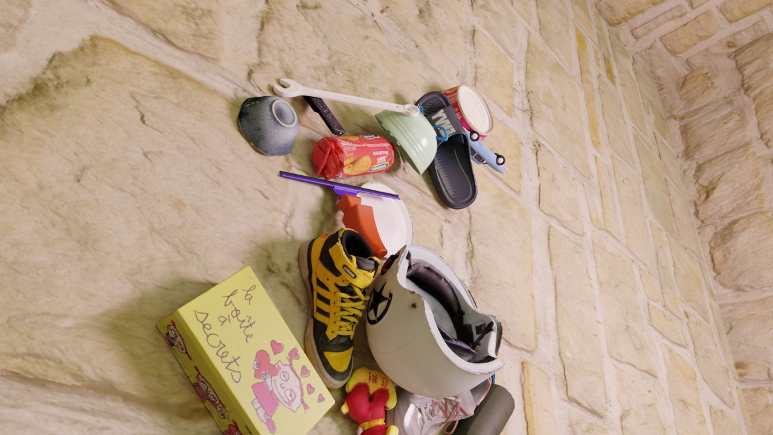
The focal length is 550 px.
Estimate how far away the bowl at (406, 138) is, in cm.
110.3
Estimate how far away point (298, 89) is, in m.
1.010
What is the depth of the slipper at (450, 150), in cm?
120.2
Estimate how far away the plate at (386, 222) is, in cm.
105.2
